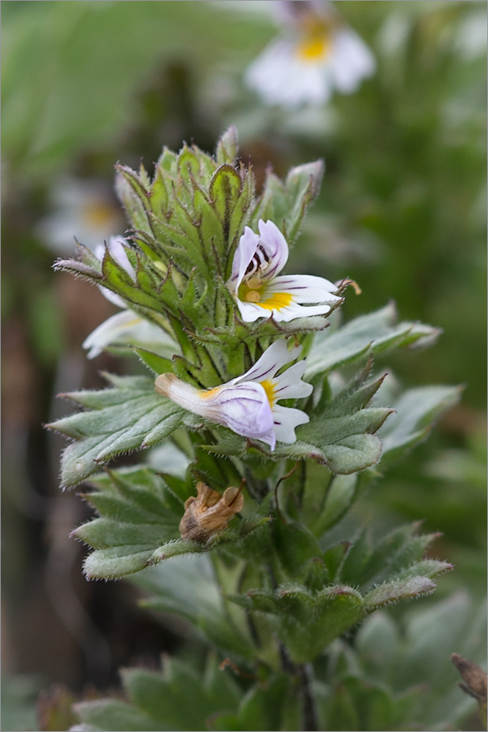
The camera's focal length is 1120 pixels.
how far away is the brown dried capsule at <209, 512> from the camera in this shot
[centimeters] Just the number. 6.4
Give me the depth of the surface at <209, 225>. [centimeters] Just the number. 6.7
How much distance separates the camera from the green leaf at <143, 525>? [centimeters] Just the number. 7.0
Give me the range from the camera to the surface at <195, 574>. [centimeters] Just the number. 8.5
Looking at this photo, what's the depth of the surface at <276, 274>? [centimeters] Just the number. 6.7
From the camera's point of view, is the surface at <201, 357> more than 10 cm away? No
